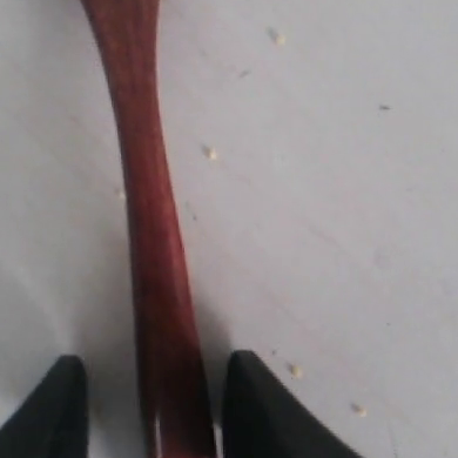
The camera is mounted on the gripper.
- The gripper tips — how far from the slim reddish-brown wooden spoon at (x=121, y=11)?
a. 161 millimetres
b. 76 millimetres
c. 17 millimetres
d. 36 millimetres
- b
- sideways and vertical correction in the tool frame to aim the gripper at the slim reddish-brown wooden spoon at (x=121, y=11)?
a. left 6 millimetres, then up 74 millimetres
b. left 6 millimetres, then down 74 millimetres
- a
